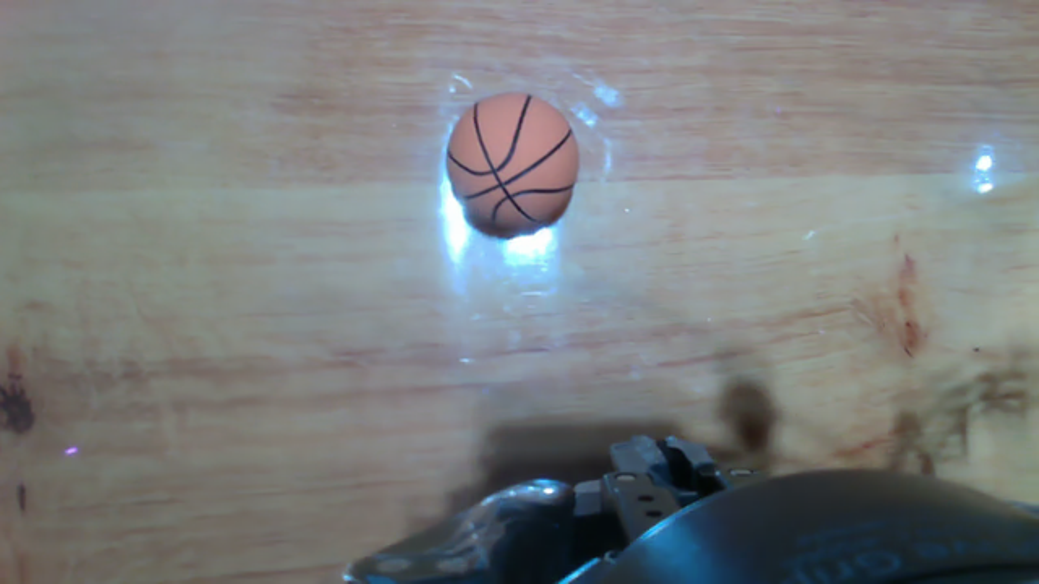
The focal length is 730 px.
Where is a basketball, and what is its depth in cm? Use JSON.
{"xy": [513, 140], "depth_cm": 30.8}
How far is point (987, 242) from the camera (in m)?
0.374
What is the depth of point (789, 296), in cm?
37.0
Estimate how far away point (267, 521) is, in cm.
35.9
